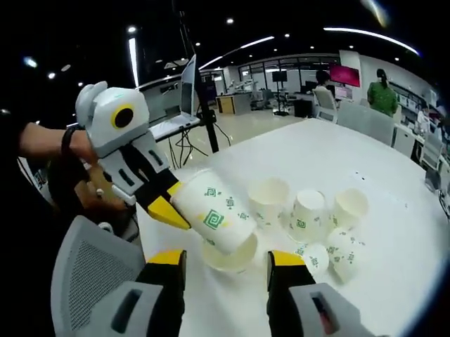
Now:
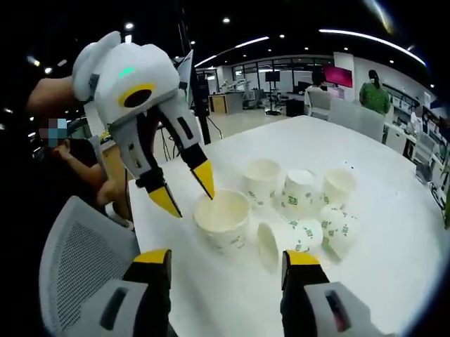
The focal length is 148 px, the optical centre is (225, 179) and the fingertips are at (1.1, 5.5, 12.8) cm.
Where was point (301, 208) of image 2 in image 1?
[309, 231]
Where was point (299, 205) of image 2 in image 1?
[307, 228]
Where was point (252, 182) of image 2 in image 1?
[259, 205]
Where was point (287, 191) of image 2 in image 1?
[295, 214]
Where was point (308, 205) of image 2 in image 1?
[316, 228]
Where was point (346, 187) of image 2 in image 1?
[357, 210]
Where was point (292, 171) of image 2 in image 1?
[301, 191]
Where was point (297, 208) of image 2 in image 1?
[304, 231]
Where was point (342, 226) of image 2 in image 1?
[348, 253]
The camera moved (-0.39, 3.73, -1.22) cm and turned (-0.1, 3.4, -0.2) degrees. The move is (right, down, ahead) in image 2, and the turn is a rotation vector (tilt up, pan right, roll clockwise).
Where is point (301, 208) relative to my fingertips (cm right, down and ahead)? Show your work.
Match in image 1: (309, 231)
Lens distortion: too large to triangulate
Depth: about 23.0 cm
Right of the camera: about 13.2 cm
Down from the camera: about 5.1 cm
From the fingertips = (right, down, depth) - fingertips = (13.2, 5.1, 23.0) - (1.1, 5.5, 12.8) = (12.1, -0.4, 10.2) cm
Between the fingers? no
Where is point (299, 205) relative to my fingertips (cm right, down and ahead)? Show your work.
Match in image 1: (307, 228)
Lens distortion: too large to triangulate
Depth: about 22.9 cm
Right of the camera: about 12.6 cm
Down from the camera: about 4.4 cm
From the fingertips = (right, down, depth) - fingertips = (12.6, 4.4, 22.9) - (1.1, 5.5, 12.8) = (11.5, -1.1, 10.1) cm
Between the fingers? no
